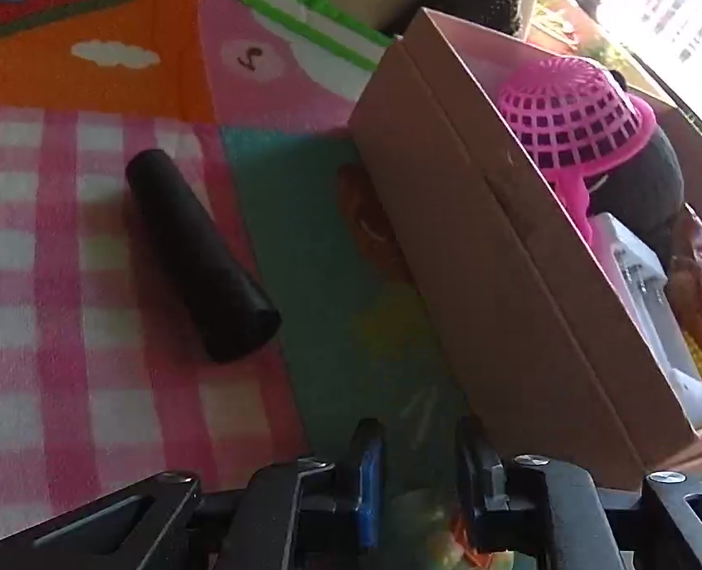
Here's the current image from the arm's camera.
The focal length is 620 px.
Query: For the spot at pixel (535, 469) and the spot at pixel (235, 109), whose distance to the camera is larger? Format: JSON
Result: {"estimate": "spot at pixel (235, 109)"}
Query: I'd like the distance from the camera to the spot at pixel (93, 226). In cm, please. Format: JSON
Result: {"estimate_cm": 18.7}
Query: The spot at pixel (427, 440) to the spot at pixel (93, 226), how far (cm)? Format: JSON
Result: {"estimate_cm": 12.6}
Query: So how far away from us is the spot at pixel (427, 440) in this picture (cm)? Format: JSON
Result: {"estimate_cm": 18.6}
